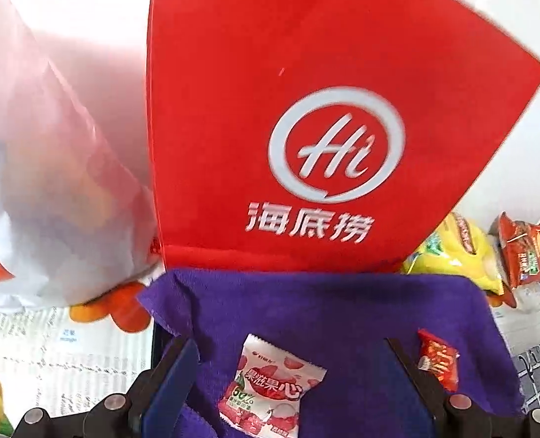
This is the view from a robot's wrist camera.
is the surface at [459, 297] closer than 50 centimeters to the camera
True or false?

True

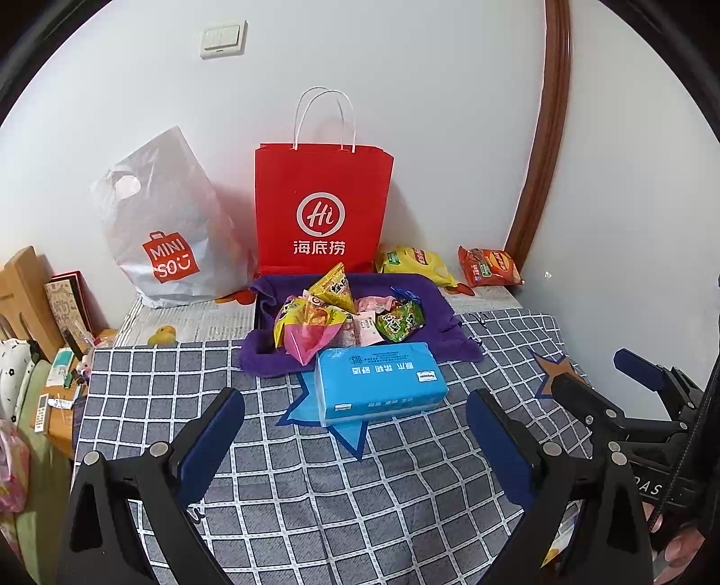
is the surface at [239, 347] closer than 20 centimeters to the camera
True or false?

False

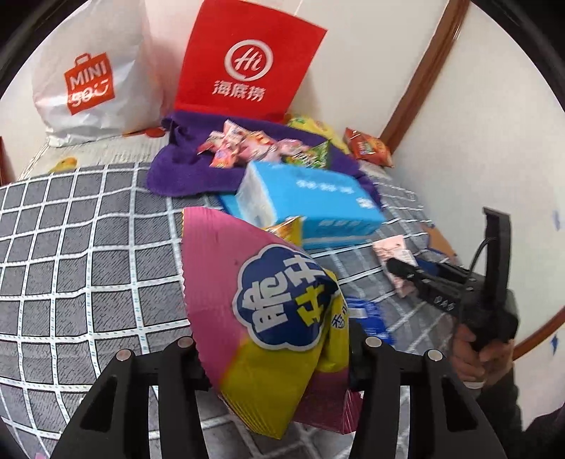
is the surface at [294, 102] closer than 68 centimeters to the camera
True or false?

True

